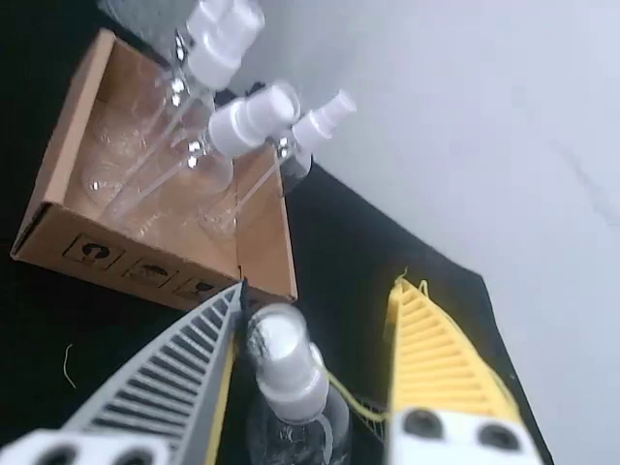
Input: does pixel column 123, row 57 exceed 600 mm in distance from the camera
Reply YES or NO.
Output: NO
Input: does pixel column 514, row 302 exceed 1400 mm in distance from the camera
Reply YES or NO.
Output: NO
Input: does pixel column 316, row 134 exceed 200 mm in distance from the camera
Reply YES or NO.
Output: YES
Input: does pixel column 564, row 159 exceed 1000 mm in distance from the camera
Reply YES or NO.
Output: NO
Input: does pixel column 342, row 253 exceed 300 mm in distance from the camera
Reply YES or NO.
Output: YES
